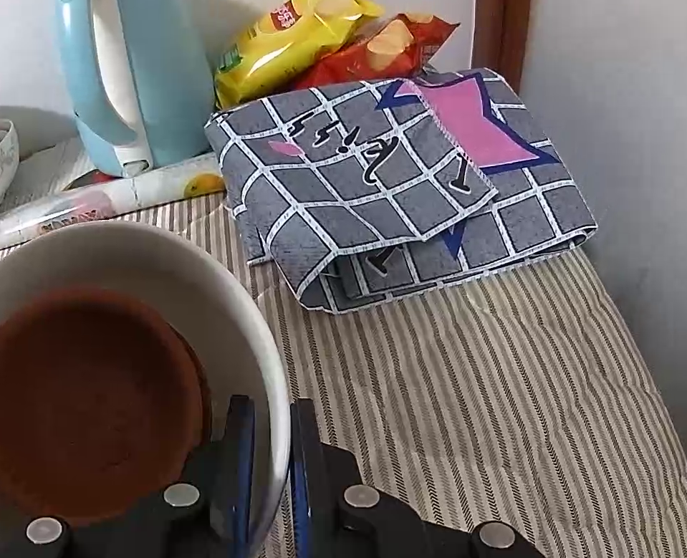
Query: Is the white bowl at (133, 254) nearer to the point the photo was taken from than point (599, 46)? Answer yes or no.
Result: yes
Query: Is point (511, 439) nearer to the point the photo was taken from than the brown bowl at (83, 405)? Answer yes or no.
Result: no
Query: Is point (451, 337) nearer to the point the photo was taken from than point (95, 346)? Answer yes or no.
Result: no
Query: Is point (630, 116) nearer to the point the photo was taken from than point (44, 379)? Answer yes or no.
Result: no
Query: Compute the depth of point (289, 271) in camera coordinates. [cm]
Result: 25.4 centimeters
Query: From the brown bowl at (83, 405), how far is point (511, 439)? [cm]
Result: 22.1 centimeters
